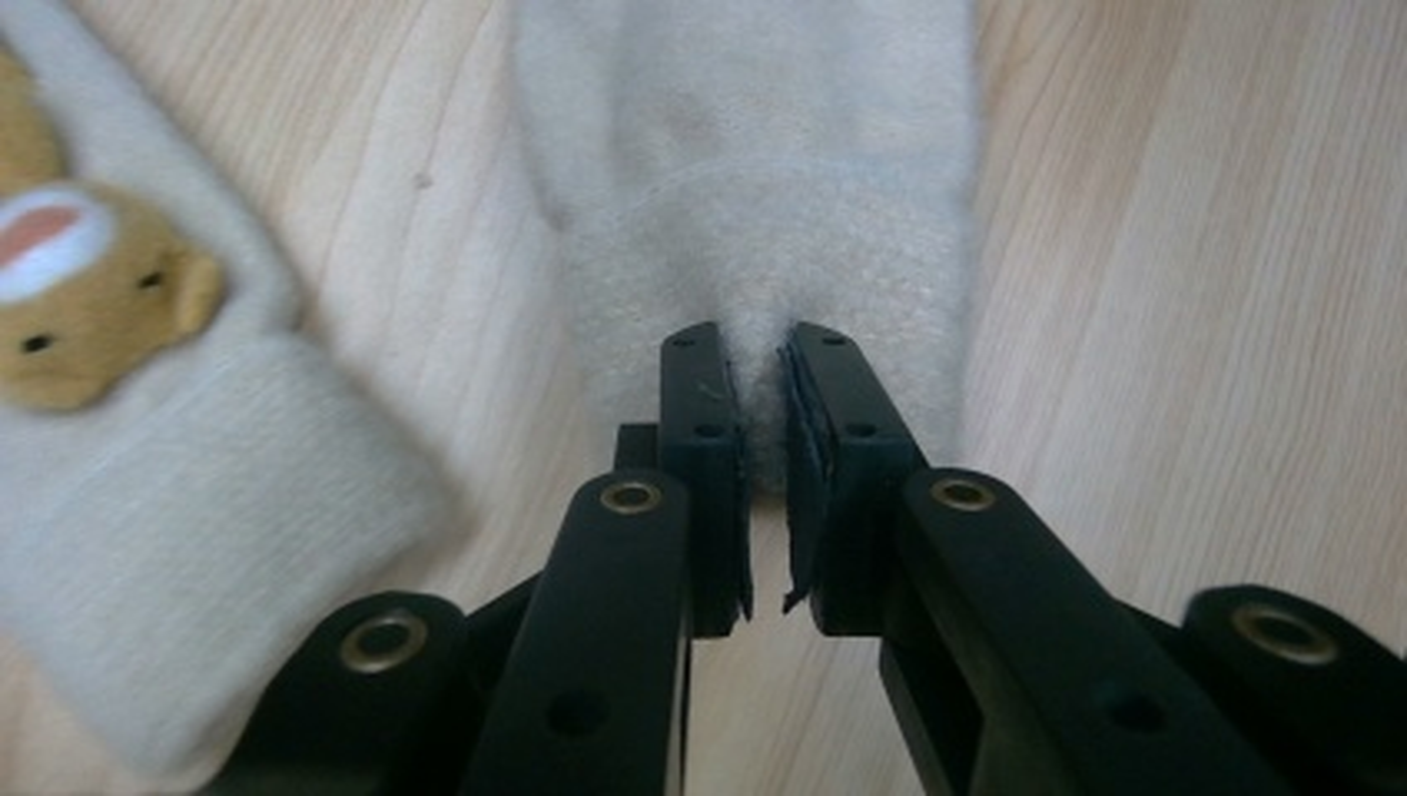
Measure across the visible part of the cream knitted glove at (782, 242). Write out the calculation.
Actual size ≈ 8.0 cm
Endpoints: (562, 242), (967, 242)
Size in the image = 967 − 562 = 405 px
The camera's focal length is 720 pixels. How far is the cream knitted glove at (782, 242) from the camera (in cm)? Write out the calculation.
Depth = focal length × actual size ÷ size in the image = 720 × 8.0 ÷ 405 = 14.2 cm
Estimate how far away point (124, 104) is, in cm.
15.8
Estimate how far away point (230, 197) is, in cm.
15.5
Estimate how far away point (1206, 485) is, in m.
0.155
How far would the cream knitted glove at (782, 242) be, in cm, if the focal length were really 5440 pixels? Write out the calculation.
Depth = focal length × actual size ÷ size in the image = 5440 × 8.0 ÷ 405 = 107.5 cm
